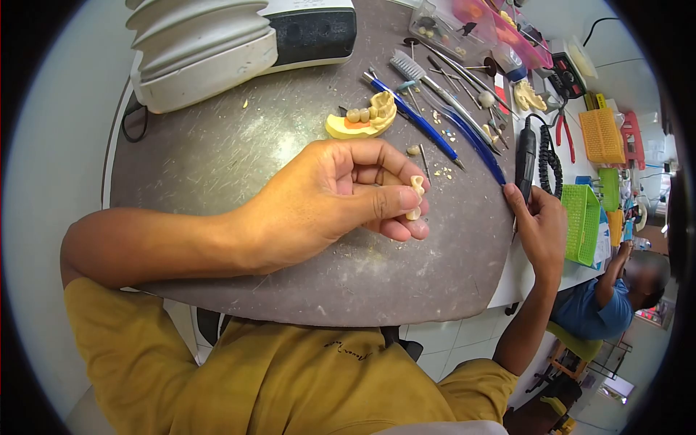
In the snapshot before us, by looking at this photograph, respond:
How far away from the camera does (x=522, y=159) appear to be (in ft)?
0.688

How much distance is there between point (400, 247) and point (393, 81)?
0.540 ft

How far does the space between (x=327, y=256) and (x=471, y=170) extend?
0.580 feet

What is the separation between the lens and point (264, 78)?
0.532 ft

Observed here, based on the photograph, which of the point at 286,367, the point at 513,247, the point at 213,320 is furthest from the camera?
the point at 213,320

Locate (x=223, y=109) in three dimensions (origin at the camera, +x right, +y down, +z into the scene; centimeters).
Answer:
(-11.0, -10.6, 16.0)

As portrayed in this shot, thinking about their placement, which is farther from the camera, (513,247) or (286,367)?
(513,247)

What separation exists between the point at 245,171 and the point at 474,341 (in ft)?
5.922

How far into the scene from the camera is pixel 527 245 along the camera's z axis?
19.8 centimetres

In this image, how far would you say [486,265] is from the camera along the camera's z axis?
0.228 m

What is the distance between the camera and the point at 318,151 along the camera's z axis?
0.133m

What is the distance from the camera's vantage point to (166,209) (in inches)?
6.27

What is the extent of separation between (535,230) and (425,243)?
0.469 feet

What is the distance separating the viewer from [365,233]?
196 mm

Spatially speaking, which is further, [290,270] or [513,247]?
[513,247]

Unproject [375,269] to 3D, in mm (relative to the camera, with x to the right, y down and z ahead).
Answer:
(29, 40, 203)

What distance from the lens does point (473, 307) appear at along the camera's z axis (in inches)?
9.22

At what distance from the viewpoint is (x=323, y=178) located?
0.133 metres

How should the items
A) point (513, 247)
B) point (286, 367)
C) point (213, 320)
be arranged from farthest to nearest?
point (213, 320) → point (513, 247) → point (286, 367)

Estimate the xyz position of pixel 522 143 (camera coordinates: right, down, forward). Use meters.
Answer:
(0.233, -0.109, 0.208)

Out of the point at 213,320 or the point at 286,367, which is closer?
the point at 286,367

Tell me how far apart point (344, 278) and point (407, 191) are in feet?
0.334

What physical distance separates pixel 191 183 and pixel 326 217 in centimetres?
13.9
